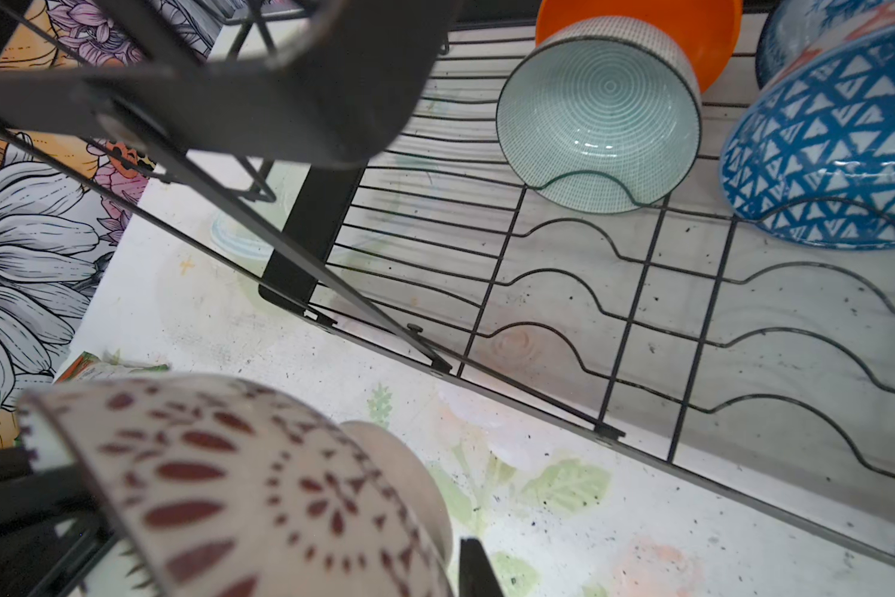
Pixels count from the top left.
Prompt: Ignore everything else; how wide is the teal bowl @ [598, 107]?
Options: 0.111 meters | 0.051 meters | 0.522 meters | 0.241 meters
Response: 0.111 meters

Prompt: Guess how far the teal bowl @ [598, 107] is from the lens.
Options: 0.402 meters | 0.250 meters | 0.646 meters
Response: 0.250 meters

